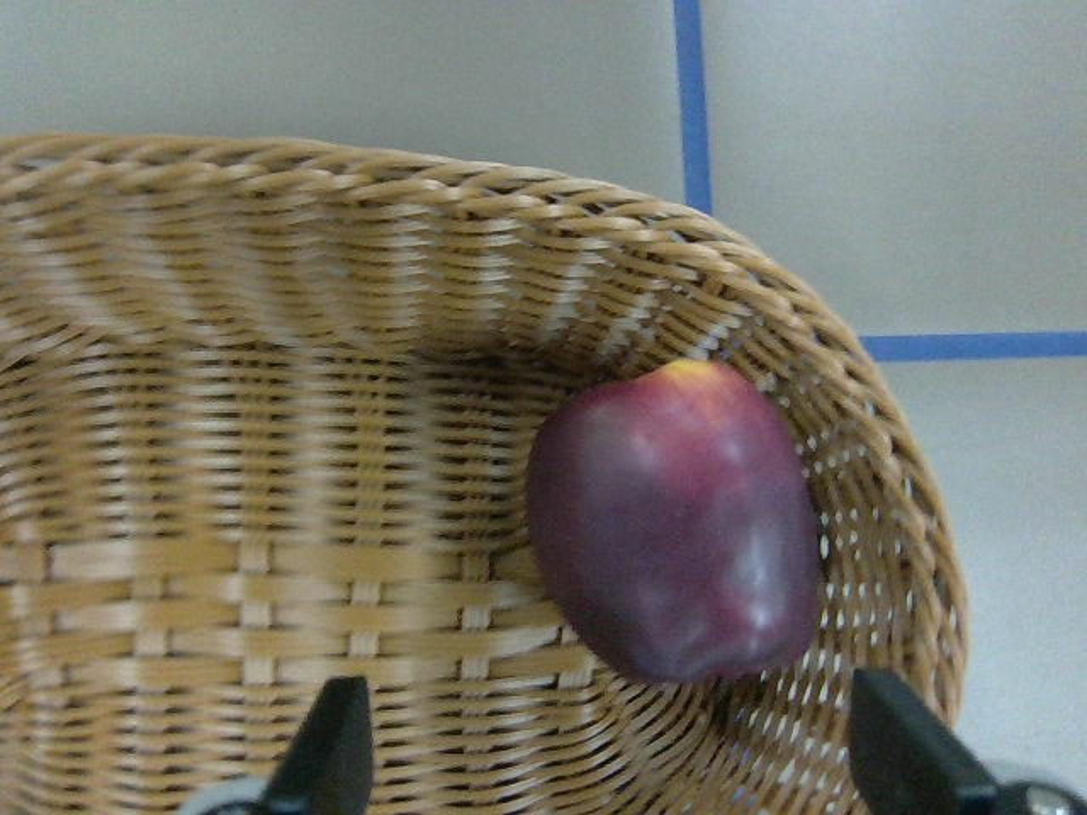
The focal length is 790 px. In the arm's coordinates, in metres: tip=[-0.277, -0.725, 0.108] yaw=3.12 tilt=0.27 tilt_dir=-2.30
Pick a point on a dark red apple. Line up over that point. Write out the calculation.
Dark red apple: at (673, 517)
Going straight down, the gripper lands at: (539, 625)
Gap right in the image ≈ 0.025 m
Gap up in the image ≈ 0.034 m
Image right, in the arm's axes = (cos(yaw), sin(yaw)) = (cos(3.12), sin(3.12)) = (-1.000, 0.022)
Image up, in the arm's axes = (-sin(yaw), cos(yaw)) = (-0.022, -1.000)
Move = gap right × image right + gap up × image up = 0.025 × (-1.000, 0.022) + 0.034 × (-0.022, -1.000) = (-0.026, -0.033) m
Goal = tip + move = (-0.277, -0.725) + (-0.026, -0.033) = (-0.303, -0.758) m
Distance to move = √((-0.026)² + (-0.033)²) = 0.042 m
Already lined up (within 0.02 m)? 0.042 ≥ 0.02, so no
